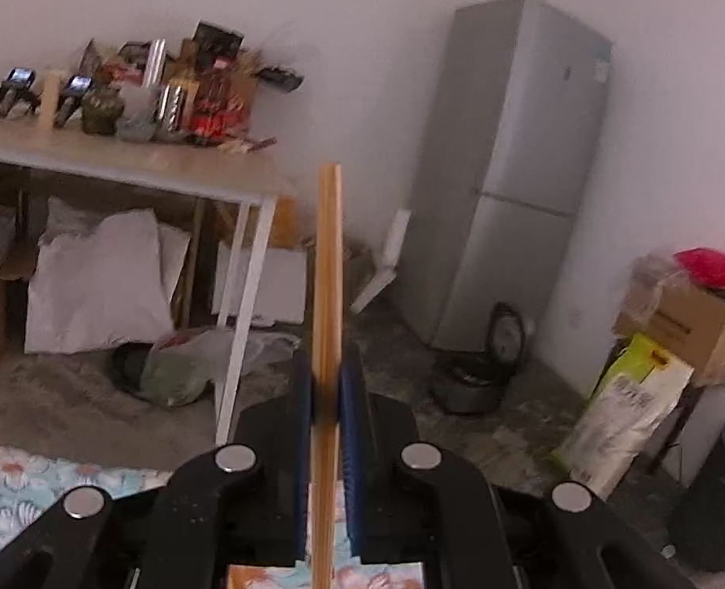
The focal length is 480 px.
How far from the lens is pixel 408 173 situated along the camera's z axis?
2235 millimetres

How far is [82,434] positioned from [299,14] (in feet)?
5.980

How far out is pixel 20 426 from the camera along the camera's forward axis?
3.266ft

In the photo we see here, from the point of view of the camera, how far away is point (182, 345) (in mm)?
1459

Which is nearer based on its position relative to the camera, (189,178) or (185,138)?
(189,178)

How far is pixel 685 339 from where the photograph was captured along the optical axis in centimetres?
130.1

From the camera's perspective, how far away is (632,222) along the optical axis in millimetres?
1855

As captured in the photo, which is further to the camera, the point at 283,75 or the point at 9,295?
the point at 283,75

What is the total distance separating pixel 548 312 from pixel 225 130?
5.594 ft

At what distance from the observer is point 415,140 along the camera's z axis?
2191mm

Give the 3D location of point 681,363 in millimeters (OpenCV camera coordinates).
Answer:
(976, 231, 1232)

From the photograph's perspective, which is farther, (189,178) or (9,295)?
(9,295)

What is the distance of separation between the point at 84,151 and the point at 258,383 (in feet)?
2.952

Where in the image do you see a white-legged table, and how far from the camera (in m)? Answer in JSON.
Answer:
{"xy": [65, 159], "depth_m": 0.854}

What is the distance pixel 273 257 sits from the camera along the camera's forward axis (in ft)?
6.012

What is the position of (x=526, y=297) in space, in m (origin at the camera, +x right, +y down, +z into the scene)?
(0.746, 0.022, 2.107)

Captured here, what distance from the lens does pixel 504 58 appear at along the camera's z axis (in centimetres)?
175.5

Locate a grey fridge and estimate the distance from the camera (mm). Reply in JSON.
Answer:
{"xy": [520, 168], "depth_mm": 1866}

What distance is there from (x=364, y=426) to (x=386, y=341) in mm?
1986
